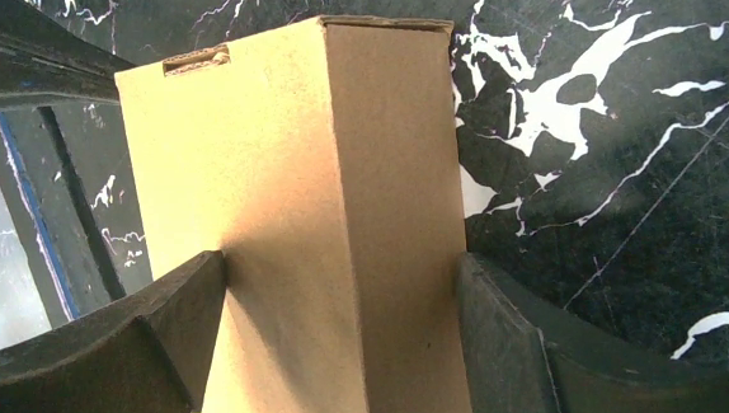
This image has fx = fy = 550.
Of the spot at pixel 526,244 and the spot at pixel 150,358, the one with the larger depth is the spot at pixel 526,244.
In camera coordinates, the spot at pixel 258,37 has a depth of 11.9 centimeters.
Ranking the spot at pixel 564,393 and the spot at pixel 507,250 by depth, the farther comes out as the spot at pixel 507,250.
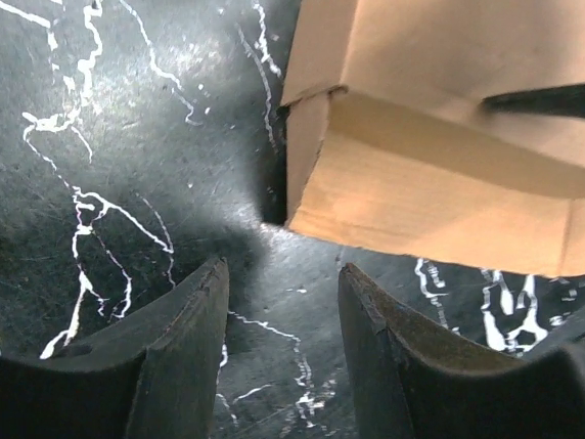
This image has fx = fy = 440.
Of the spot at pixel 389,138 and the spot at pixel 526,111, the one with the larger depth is the spot at pixel 389,138.
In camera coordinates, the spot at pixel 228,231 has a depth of 17.9 centimeters.
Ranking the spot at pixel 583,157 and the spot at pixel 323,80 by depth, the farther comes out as the spot at pixel 583,157.
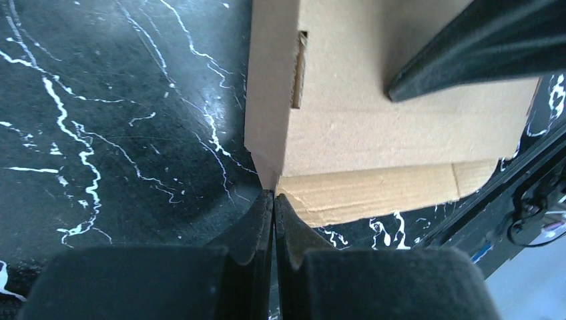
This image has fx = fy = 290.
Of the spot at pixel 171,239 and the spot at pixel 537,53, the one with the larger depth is the spot at pixel 171,239.
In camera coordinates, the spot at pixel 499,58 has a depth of 11.5 centimeters.
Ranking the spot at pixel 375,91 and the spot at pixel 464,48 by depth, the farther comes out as the spot at pixel 375,91.
